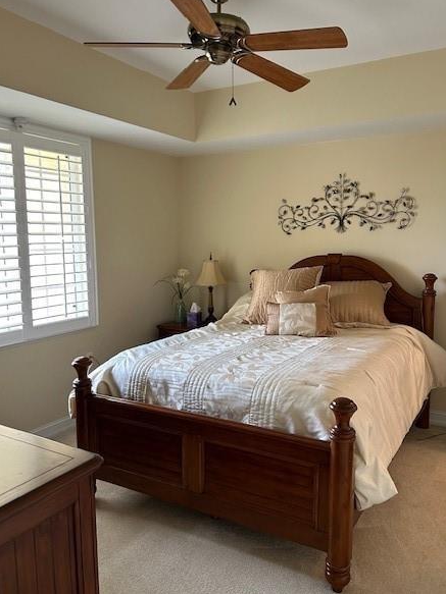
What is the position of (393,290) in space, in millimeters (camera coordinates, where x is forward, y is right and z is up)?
(3792, 1333, 47)

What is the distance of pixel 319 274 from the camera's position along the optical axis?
387cm

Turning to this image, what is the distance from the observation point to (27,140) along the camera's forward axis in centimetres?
332

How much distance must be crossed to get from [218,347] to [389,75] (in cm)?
217

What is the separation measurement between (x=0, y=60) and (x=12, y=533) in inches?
96.1

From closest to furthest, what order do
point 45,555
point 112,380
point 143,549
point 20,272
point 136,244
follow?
point 45,555
point 143,549
point 112,380
point 20,272
point 136,244

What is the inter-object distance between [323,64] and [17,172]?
221 centimetres

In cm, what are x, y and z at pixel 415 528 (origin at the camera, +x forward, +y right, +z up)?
(243, 98, -117)

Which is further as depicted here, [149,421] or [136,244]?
[136,244]

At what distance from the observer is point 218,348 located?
9.64 feet

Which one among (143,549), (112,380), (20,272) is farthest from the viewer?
(20,272)

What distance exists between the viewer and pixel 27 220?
10.9ft

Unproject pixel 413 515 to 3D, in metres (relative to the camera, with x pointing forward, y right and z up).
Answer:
(2.55, 1.01, -1.16)

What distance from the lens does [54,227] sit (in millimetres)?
3547

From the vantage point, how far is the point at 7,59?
2.61m

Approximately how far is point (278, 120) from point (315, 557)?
294cm

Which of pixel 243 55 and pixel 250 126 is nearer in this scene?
pixel 243 55

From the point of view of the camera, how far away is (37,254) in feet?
11.2

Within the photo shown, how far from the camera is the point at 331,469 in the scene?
1.96 m

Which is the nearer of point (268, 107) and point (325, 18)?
point (325, 18)

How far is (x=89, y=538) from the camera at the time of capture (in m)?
1.25

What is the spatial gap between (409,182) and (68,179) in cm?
260

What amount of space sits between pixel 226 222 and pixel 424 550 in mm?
3157
